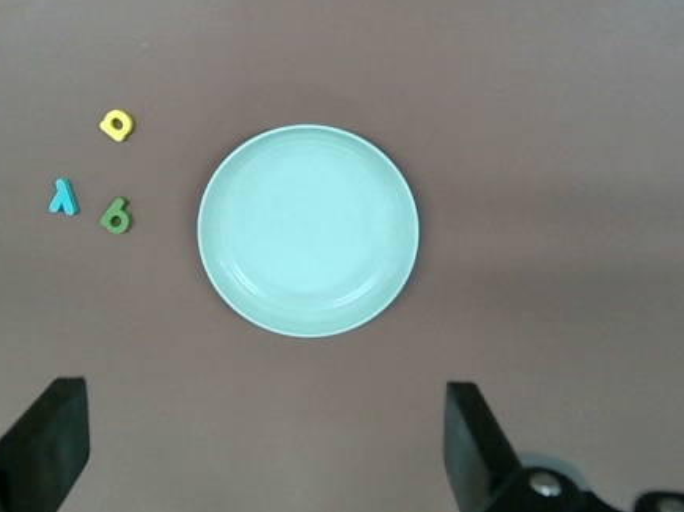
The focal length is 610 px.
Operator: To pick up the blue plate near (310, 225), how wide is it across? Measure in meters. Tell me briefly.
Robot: Around 0.196 metres across.
